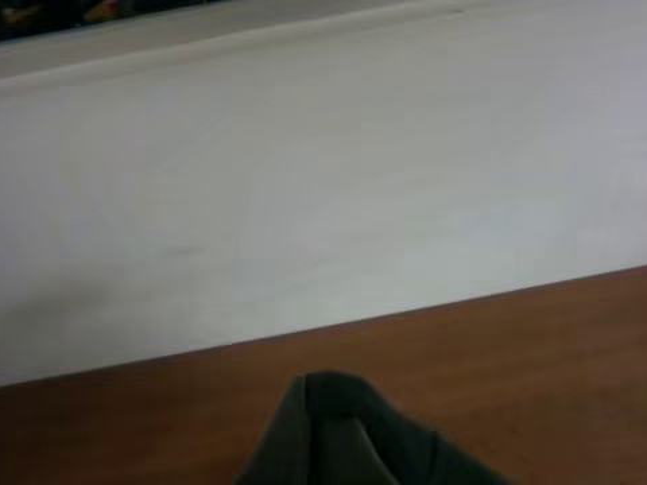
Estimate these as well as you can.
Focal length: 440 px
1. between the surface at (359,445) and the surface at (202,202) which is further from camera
Looks like the surface at (202,202).
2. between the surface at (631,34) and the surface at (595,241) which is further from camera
Looks like the surface at (595,241).
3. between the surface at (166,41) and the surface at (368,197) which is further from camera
Looks like the surface at (368,197).
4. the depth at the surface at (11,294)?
Its depth is about 48.0 cm.
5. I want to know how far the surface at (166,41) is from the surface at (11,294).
34.0 cm or so.
